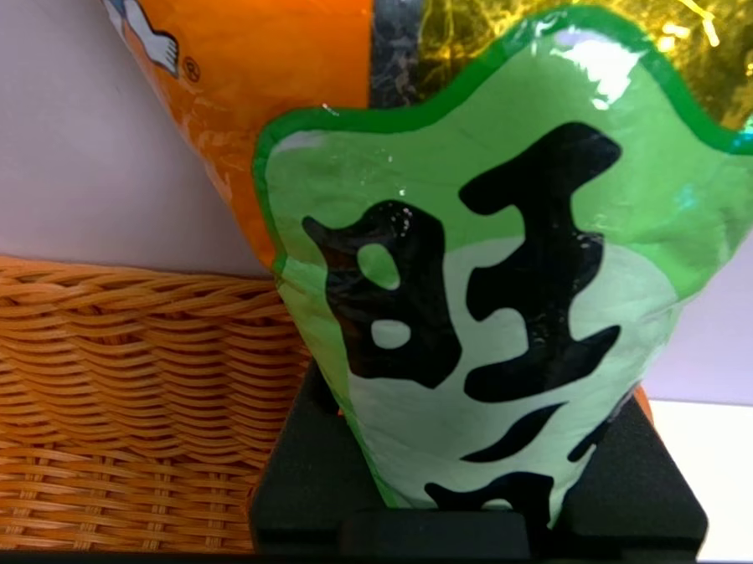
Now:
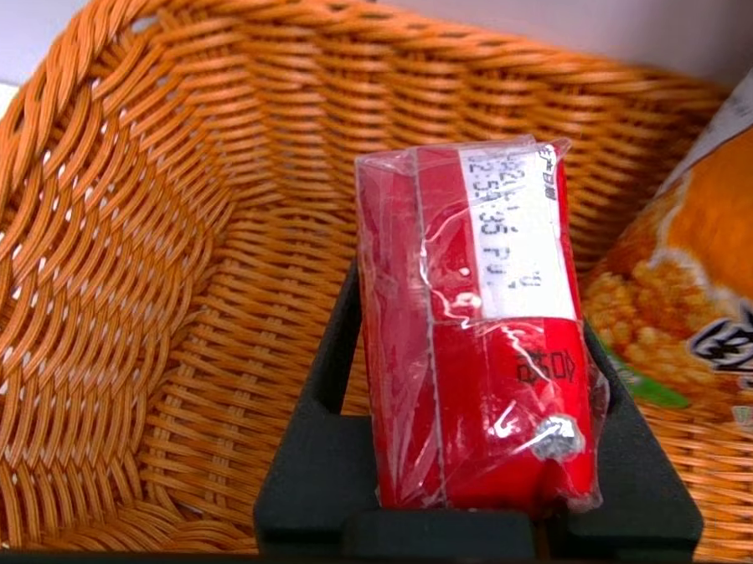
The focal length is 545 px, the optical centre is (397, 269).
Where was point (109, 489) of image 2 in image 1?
out of view
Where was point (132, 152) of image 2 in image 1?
out of view
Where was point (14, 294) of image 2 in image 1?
out of view
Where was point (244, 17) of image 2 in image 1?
out of view
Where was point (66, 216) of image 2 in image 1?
out of view
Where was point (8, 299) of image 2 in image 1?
out of view
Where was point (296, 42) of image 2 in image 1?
out of view
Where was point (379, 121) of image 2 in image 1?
out of view
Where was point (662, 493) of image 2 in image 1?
on the gripper
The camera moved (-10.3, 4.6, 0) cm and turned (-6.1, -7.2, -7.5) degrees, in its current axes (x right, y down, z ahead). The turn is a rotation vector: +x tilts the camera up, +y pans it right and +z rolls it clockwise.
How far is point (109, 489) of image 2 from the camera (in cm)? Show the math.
In image 1: out of view, so can't triangulate
Depth by eye ~ 16.6 cm
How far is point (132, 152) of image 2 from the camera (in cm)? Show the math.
In image 1: out of view, so can't triangulate
Depth by eye ~ 17.2 cm
